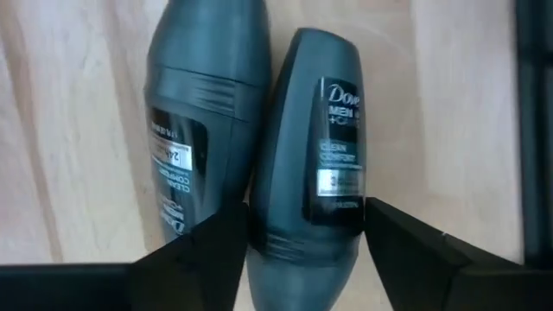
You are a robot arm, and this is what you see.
From where this photo was taken, how far away is the spot at pixel (155, 80)? (Unit: centimeters) Number only.
9.4
From where this photo was taken, how far away is the spot at pixel (247, 125)? (Unit: centimeters) Number only.
9.7
From where this photo was taken, how far away is the spot at pixel (344, 233)? (Unit: centimeters) Number only.
9.6
From where this photo was taken, how far away is the spot at pixel (156, 151)? (Unit: centimeters) Number only.
9.8
From where this photo was taken, how far away is the spot at pixel (27, 41)? (Unit: centimeters) Number only.
12.8
From where this photo was taken, how far away is the spot at pixel (261, 196)? (Unit: centimeters) Number only.
9.6
Distance from the spot at pixel (478, 13) to the spot at pixel (156, 151)? (Unit: centimeters) Number only.
15.0
what is distance of the spot at pixel (478, 13) to the camera
(Unit: centimeters) Number only.
12.5
